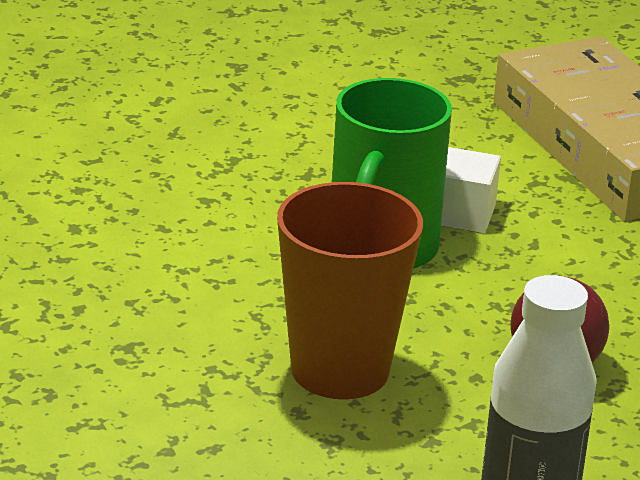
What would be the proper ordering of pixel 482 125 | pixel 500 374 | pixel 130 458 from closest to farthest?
1. pixel 500 374
2. pixel 130 458
3. pixel 482 125

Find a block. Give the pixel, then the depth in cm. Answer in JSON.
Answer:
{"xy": [470, 190], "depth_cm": 130.3}

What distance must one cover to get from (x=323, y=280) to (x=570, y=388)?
183 millimetres

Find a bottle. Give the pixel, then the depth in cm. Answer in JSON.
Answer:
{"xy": [542, 389], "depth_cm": 97.4}

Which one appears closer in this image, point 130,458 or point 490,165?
point 130,458

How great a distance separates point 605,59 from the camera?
1.450 m

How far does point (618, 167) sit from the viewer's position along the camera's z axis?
1.332m

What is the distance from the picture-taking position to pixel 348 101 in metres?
1.270

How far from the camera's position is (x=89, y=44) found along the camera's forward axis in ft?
4.983

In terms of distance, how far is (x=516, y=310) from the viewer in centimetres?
117.3

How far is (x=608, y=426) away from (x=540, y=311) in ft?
0.683

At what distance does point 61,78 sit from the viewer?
4.825 ft

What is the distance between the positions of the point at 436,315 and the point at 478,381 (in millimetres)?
70

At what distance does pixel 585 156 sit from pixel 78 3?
17.24 inches

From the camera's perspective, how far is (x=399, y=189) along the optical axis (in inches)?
48.93

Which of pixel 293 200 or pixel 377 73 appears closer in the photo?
pixel 293 200

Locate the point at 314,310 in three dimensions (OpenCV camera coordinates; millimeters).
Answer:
(-3, 39, 1123)

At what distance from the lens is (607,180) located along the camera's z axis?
4.421 feet

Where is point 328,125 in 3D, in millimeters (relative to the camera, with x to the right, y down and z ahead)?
(6, -80, 1431)
